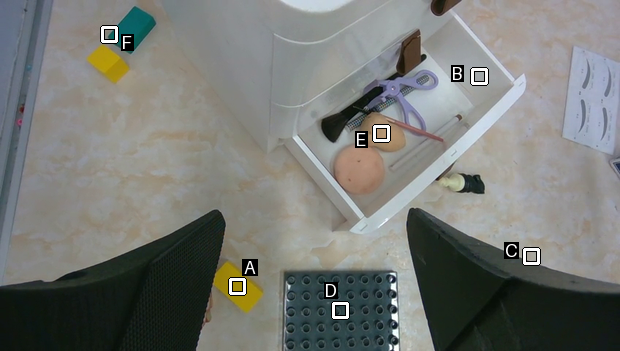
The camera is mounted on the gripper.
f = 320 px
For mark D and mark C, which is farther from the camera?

Mark C

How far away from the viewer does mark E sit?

34.7 centimetres

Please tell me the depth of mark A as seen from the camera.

31.3 centimetres

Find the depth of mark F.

36.4 centimetres

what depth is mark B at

37.7 centimetres

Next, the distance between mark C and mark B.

23.5 centimetres

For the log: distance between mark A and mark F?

32.4 centimetres

